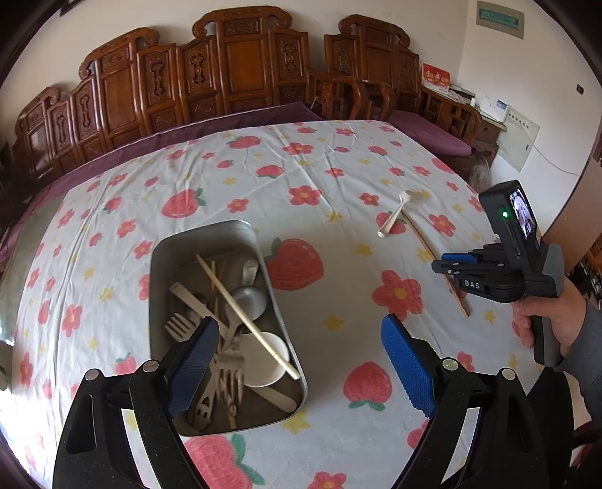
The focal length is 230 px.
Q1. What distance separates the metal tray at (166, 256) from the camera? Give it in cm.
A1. about 23.5 centimeters

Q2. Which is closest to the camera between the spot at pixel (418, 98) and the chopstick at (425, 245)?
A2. the chopstick at (425, 245)

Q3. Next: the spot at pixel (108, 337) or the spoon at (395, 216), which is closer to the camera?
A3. the spot at pixel (108, 337)

